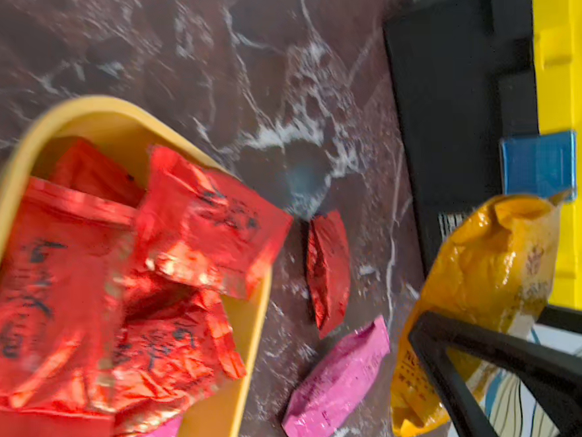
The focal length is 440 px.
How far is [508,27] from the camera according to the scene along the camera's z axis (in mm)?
481

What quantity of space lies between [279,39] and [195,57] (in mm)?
102

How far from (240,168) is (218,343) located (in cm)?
15.1

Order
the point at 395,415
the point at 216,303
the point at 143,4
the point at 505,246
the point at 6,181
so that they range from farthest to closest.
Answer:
the point at 143,4 > the point at 216,303 > the point at 395,415 > the point at 505,246 > the point at 6,181

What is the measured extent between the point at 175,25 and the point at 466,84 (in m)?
0.329

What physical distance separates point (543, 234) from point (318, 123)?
0.845 feet

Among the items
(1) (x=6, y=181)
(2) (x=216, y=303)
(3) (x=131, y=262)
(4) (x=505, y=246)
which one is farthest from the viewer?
(2) (x=216, y=303)

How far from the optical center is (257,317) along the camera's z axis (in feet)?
0.866

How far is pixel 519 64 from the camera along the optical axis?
49.3 cm

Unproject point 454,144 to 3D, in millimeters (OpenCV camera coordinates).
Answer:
(166, -69, 556)

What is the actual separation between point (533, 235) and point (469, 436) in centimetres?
7.9

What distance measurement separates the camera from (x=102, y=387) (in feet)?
0.485

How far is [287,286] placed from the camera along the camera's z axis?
403 millimetres

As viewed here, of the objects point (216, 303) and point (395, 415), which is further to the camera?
point (216, 303)

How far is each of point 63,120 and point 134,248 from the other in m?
0.059

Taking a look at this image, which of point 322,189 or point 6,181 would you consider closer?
point 6,181

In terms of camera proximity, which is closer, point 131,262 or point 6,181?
point 6,181

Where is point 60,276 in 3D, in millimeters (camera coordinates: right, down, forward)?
(-85, 20, 150)

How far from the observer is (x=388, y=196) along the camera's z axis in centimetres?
56.3

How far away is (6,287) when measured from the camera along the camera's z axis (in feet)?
0.451

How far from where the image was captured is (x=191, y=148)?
22.4 centimetres

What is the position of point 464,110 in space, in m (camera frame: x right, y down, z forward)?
(0.167, -0.098, 0.536)

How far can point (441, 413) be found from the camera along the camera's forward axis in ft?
0.702
